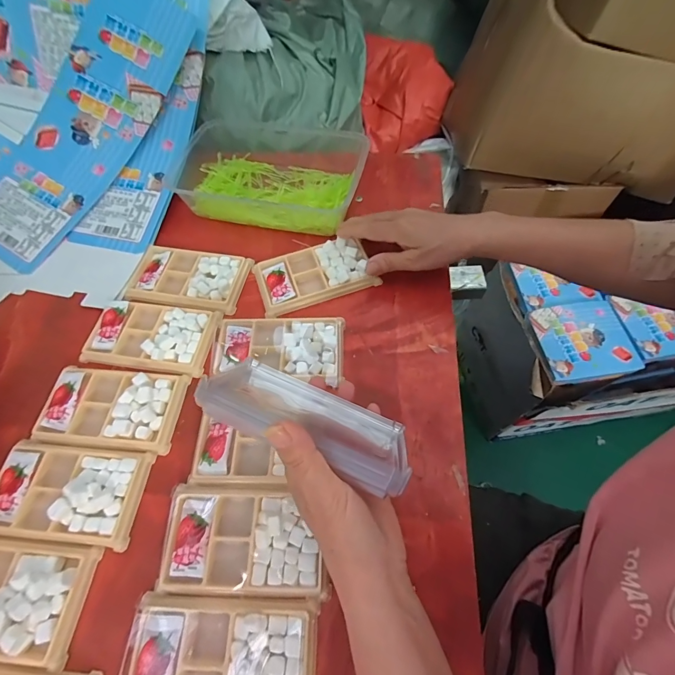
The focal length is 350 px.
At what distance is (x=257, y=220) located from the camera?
1.479ft

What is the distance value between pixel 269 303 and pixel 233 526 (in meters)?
0.224

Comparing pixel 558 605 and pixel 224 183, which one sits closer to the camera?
pixel 558 605

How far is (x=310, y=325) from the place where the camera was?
0.378m

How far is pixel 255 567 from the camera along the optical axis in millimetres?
279

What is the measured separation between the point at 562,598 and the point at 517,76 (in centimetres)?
81.3

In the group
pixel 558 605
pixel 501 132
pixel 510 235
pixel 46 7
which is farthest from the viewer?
pixel 501 132

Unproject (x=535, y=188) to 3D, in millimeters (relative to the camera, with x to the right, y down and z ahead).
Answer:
(464, -348, 826)

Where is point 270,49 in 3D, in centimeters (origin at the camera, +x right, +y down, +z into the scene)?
(-10.7, -46.0, 56.2)

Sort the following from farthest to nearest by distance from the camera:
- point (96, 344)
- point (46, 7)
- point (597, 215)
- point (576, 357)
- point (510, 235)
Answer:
point (597, 215) → point (576, 357) → point (46, 7) → point (96, 344) → point (510, 235)

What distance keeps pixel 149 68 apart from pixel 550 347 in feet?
2.499

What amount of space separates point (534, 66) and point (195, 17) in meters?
0.578

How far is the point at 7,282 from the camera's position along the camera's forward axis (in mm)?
429

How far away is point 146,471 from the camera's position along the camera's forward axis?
324mm

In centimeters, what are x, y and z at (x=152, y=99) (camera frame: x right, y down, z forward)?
(-24.6, -31.6, 46.8)

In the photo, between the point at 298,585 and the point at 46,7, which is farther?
the point at 46,7

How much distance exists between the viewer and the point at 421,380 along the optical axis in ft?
1.169

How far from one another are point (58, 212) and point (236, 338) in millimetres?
313

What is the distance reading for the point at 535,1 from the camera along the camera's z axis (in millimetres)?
609

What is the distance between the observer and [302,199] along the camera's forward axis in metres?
0.446

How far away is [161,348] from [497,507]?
39.8 centimetres

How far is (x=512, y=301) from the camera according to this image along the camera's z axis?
0.708 metres

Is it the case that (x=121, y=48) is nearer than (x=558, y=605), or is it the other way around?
(x=558, y=605)
